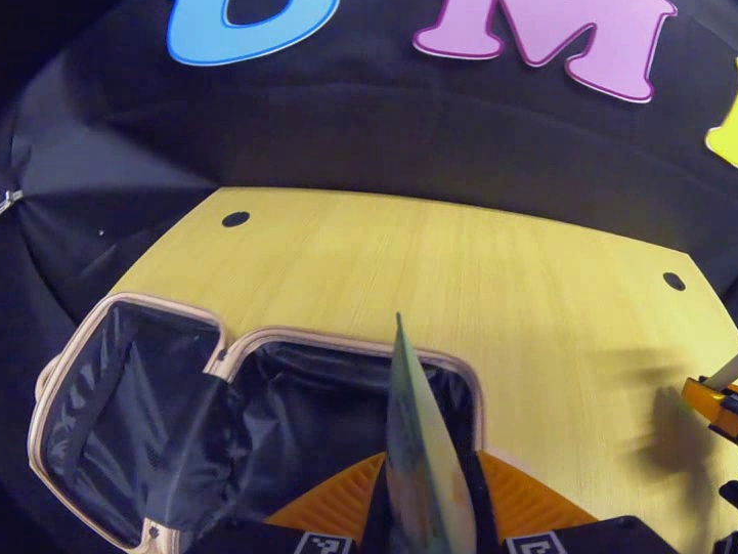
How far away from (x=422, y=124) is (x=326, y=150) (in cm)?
16.9

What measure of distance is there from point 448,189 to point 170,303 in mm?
462

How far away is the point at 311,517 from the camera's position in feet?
0.232

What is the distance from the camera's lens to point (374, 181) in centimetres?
55.3

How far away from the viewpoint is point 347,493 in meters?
0.088

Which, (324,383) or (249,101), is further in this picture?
(249,101)

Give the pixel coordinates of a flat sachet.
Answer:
(423, 454)

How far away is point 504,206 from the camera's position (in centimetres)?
53.2

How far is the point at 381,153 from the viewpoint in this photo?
1.644ft

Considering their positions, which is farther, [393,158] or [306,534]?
[393,158]

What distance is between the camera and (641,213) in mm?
434

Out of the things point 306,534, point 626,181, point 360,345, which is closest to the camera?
point 306,534

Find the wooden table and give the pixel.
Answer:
(494, 269)

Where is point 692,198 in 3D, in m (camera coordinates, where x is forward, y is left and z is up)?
(0.357, -0.564, 0.189)

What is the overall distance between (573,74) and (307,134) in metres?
0.420

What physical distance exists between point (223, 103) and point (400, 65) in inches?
12.08

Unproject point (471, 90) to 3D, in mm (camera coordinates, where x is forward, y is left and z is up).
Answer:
(381, -127, 306)

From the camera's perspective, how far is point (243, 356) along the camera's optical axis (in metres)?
0.287

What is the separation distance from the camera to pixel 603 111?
1.074 ft
